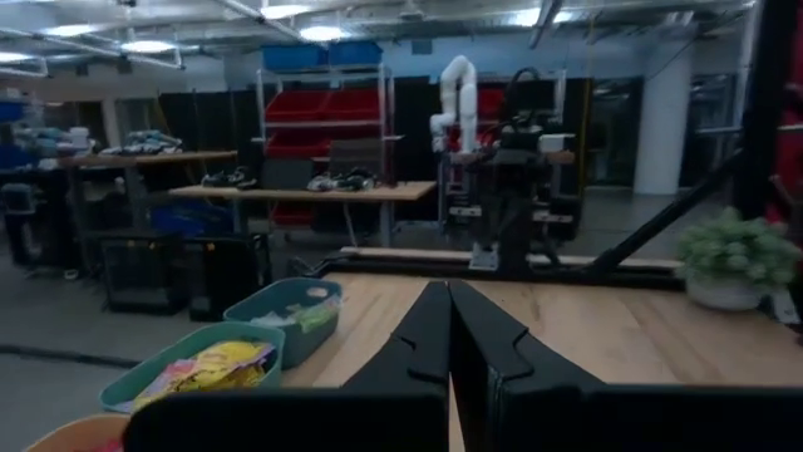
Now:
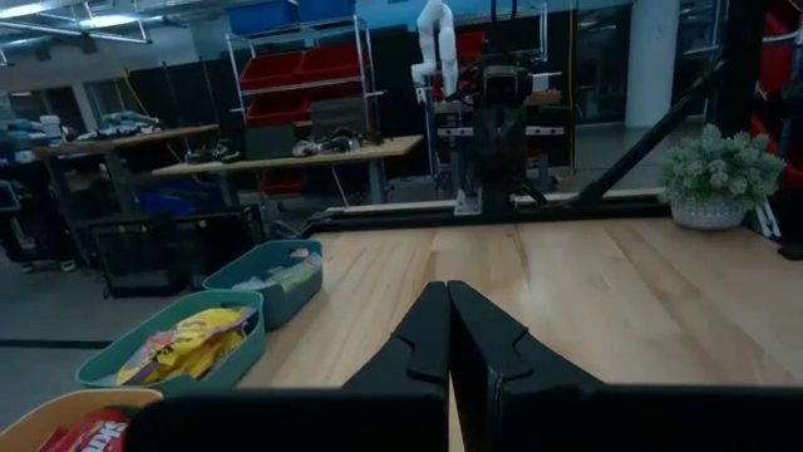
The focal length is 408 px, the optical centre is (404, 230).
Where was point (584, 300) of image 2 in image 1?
[600, 370]
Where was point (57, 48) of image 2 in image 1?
[95, 66]
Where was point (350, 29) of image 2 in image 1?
[375, 75]
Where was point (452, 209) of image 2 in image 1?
[467, 261]
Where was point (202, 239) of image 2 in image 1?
[205, 261]
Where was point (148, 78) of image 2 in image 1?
[176, 101]
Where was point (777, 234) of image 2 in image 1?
[796, 321]
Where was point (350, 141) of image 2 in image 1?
[365, 181]
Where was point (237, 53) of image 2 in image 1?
[265, 87]
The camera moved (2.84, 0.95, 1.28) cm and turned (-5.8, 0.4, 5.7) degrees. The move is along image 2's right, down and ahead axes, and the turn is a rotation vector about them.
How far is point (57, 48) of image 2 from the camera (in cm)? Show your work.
In image 1: (95, 66)
Lens distortion: small
Without the rotation = (95, 66) rotated by (5.8, -0.4, -5.7) degrees = (59, 49)
Parallax in x = 59 - 57 = 2 px, too small to triangulate
Estimated depth ≈ 445.0 cm
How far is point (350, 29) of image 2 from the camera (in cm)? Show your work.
In image 1: (375, 75)
Lens distortion: small
Without the rotation = (375, 75) rotated by (5.8, -0.4, -5.7) degrees = (353, 30)
Parallax in x = 353 - 350 = 3 px, too small to triangulate
Estimated depth ≈ 340.9 cm
